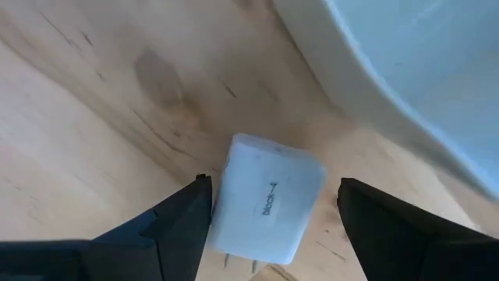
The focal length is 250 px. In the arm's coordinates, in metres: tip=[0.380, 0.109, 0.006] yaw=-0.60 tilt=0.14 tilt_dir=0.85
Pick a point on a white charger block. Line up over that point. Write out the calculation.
White charger block: pixel (266, 198)
Where the gripper would land: (278, 185)
Offset right in the image ≈ -0.005 m
Offset up in the image ≈ -0.001 m
Image right, in the arm's axes = (cos(yaw), sin(yaw)) = (cos(-0.60), sin(-0.60)) = (0.825, -0.565)
Image up, in the arm's axes = (-sin(yaw), cos(yaw)) = (0.565, 0.825)
Move = offset right × image right + offset up × image up = -0.005 × (0.825, -0.565) + (-0.001) × (0.565, 0.825) = (-0.005, 0.002) m
Goal = tip + move = (0.380, 0.109) + (-0.005, 0.002) = (0.375, 0.111) m
Distance to move = √((-0.005)² + 0.002²) = 0.005 m
Lined up to begin with (within 0.02 m)? 0.005 < 0.02, so yes
